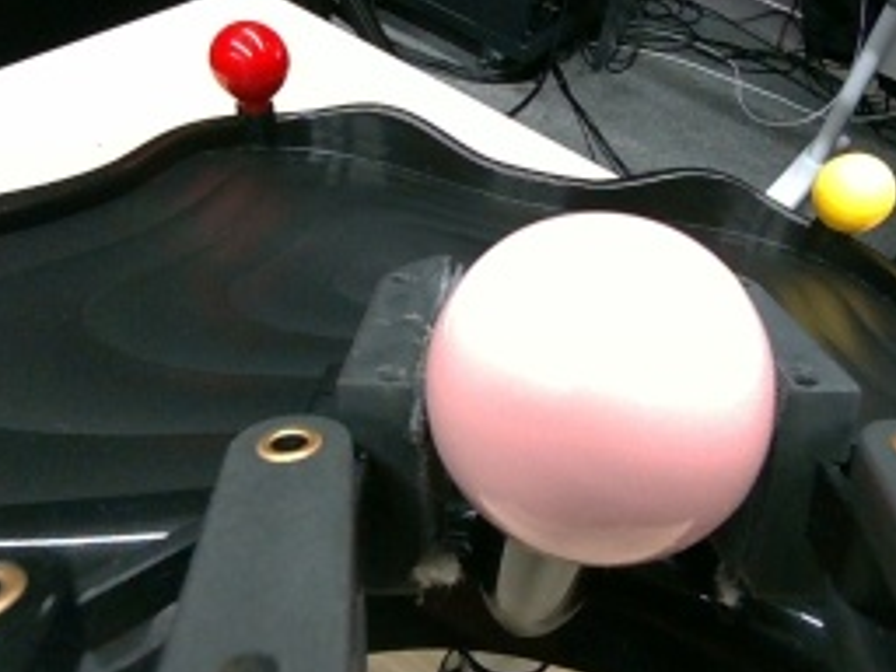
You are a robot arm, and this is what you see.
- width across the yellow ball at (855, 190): 3 cm
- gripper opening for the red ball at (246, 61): 3 cm
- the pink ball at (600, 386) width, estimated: 3 cm
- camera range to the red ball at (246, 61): 29 cm
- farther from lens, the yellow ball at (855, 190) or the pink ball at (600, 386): the yellow ball
